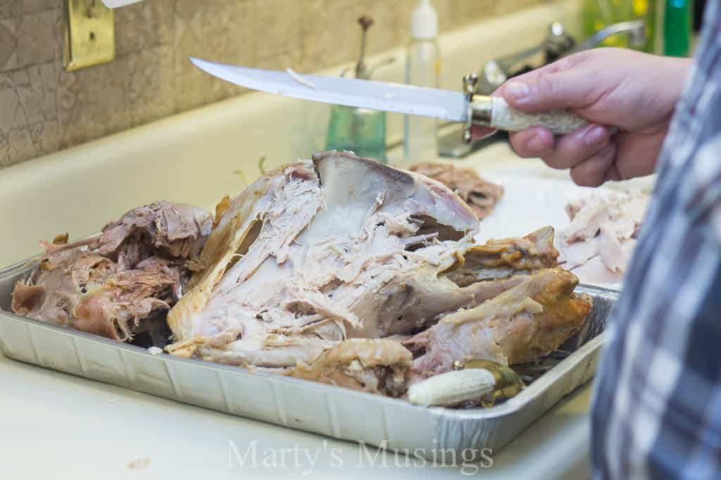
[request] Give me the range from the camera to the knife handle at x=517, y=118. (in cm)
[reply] 123.7 cm
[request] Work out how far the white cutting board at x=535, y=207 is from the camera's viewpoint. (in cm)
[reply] 160.2 cm
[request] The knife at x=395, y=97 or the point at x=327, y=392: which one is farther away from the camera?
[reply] the knife at x=395, y=97
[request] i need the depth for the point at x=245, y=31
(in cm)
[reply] 168.5 cm
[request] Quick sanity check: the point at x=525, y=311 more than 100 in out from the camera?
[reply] no
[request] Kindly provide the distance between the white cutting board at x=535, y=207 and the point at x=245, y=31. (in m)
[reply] 0.374 m
